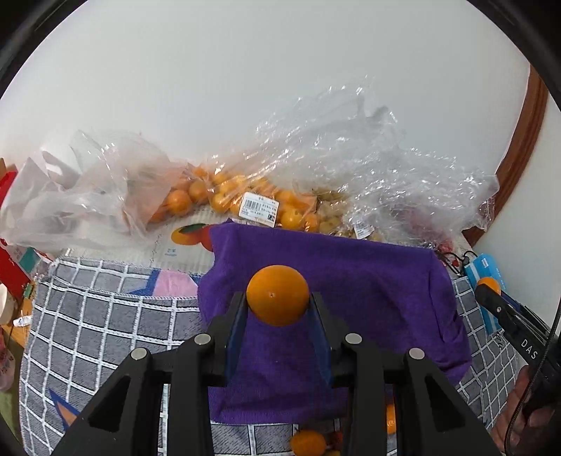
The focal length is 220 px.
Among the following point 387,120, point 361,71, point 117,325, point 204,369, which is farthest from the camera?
point 387,120

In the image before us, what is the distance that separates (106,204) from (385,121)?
1.372 feet

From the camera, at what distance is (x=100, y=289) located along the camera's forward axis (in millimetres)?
196

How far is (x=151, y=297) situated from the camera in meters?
0.211

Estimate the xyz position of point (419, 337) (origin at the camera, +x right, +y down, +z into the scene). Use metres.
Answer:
(0.192, 0.127, 0.225)

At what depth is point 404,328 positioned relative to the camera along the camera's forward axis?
0.235 metres

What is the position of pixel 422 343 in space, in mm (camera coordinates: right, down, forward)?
(196, 134, 219)

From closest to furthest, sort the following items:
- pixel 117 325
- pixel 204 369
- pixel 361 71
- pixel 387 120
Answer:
1. pixel 204 369
2. pixel 117 325
3. pixel 361 71
4. pixel 387 120

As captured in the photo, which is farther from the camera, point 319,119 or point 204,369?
point 319,119

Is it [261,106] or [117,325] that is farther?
[261,106]

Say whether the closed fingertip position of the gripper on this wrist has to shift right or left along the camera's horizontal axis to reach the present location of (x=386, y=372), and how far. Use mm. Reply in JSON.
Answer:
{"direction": "right", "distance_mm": 40}

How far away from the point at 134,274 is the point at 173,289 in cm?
6.0

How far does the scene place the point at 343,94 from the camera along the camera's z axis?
0.197m

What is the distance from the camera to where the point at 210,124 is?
29.7cm

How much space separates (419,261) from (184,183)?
1.294ft

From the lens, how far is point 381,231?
0.990ft

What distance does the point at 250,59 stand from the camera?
0.225 metres

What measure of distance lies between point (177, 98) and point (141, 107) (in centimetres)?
7.0

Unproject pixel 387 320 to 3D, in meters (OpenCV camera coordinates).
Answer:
(0.143, 0.099, 0.241)

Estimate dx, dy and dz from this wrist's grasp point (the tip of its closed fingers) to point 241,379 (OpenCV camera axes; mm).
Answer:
(-31, 82, 28)

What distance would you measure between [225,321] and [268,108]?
314 mm

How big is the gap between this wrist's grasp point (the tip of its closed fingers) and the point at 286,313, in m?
0.024

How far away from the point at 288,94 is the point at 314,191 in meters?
0.160

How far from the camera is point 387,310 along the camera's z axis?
9.84 inches

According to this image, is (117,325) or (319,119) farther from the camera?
(319,119)

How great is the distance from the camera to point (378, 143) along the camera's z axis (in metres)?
0.276

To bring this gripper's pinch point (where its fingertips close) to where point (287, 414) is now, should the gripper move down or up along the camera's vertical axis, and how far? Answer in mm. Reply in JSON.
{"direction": "down", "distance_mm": 102}
